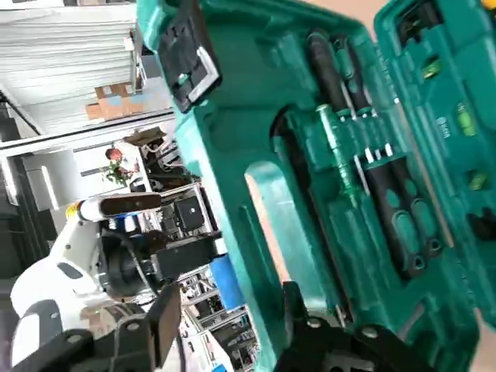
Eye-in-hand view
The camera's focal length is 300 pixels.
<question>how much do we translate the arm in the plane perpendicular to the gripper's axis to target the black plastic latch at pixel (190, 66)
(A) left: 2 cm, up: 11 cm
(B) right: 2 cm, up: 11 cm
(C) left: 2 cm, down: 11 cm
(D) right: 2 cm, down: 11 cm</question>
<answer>A</answer>
